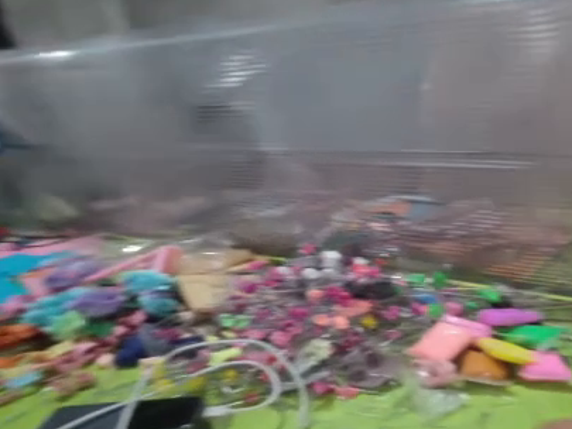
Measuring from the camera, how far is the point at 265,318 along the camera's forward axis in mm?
525

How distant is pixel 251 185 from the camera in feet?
5.286

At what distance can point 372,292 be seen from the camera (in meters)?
0.554

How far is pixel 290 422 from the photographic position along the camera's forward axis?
0.389 metres

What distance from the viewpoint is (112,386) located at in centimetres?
50.7

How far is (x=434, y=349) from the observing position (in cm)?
46.1

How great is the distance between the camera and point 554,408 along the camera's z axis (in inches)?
13.83

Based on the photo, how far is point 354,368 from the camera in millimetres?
461

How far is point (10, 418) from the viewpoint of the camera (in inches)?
18.69
